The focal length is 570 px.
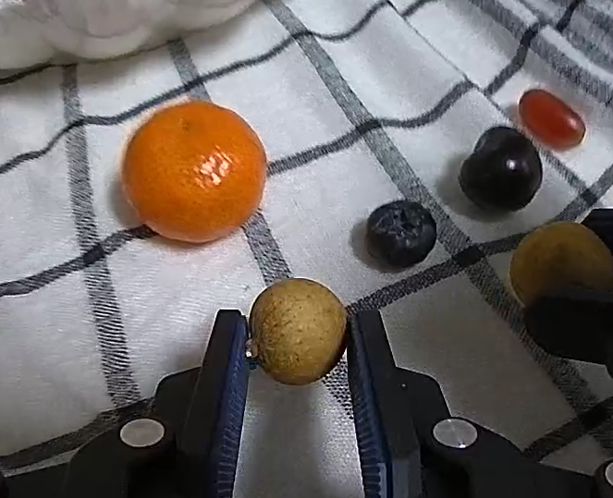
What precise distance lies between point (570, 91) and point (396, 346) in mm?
136

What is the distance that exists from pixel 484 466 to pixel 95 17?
0.182 meters

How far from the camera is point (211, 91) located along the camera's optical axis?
0.725ft

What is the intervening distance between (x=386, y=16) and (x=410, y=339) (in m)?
0.151

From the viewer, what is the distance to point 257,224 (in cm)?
18.3

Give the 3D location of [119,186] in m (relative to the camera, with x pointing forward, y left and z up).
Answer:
(0.190, 0.065, 0.021)

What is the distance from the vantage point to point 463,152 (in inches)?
7.82

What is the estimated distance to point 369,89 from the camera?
0.220 metres

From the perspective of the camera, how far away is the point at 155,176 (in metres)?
0.157

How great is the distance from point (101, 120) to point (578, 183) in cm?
18.2

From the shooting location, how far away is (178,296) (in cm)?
16.8

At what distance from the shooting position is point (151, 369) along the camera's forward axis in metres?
0.153

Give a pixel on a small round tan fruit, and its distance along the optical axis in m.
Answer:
(300, 333), 0.114 m

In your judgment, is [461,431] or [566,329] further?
[566,329]

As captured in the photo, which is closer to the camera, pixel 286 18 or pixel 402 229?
pixel 402 229

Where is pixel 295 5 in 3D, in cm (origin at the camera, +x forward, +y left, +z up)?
(25.7, 0.5, 11.8)

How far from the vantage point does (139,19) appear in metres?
0.191

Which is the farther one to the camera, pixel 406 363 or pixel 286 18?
pixel 286 18
